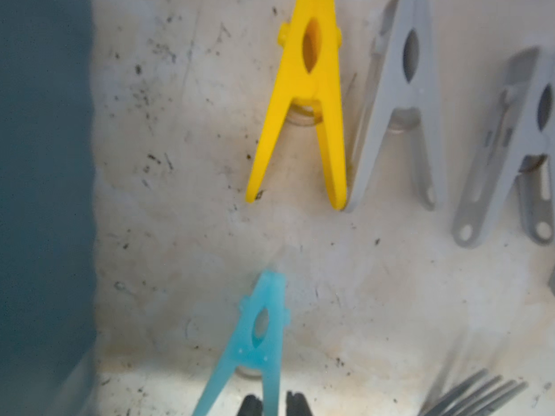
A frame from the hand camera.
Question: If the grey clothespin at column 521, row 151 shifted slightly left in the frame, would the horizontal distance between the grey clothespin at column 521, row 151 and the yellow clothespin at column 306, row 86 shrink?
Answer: yes

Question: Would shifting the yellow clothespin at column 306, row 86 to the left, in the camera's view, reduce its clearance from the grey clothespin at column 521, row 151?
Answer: no

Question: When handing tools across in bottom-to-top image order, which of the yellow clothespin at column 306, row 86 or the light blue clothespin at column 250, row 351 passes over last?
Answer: the yellow clothespin

